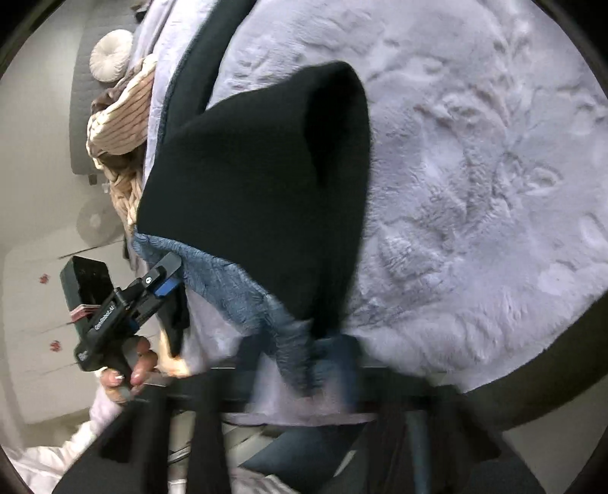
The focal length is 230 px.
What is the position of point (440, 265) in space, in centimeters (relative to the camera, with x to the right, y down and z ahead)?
(6.0, 0.3, 8.6)

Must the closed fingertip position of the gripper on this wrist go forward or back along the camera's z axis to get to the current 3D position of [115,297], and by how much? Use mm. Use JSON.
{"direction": "forward", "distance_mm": 39}

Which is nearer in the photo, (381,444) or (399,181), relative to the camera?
(381,444)

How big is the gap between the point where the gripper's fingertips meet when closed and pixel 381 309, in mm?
46

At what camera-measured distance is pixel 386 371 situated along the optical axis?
0.239 ft

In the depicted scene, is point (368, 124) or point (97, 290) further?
point (97, 290)

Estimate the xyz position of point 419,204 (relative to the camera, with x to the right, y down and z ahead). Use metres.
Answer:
(0.049, -0.022, 0.083)

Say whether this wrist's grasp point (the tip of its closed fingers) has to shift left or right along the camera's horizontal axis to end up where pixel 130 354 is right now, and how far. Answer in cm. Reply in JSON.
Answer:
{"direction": "left", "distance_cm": 19.3}

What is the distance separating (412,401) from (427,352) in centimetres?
4.4

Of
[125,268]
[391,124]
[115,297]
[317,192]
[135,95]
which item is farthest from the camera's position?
[125,268]

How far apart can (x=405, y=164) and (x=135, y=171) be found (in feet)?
2.294

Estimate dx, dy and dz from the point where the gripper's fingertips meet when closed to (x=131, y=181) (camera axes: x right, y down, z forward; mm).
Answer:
(-499, -270, 410)

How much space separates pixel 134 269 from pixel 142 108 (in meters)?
1.092

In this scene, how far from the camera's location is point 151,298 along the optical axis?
197 millimetres

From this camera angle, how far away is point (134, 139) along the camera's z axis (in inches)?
14.46

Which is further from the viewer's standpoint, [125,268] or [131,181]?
[125,268]

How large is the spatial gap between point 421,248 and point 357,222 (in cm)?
3.1

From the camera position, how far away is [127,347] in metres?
0.202

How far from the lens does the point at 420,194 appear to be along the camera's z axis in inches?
3.22

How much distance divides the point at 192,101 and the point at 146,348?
11.12 inches

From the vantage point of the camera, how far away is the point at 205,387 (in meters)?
0.067

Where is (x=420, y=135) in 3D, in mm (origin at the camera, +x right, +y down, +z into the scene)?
(48, -49, 73)

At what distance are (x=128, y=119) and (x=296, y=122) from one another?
474mm

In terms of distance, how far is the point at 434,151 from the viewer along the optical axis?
2.86 inches

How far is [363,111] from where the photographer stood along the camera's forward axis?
0.082 meters

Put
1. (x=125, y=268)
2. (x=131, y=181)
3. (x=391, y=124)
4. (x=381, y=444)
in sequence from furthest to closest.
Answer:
(x=125, y=268) > (x=131, y=181) > (x=391, y=124) > (x=381, y=444)

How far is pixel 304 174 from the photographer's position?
9.7cm
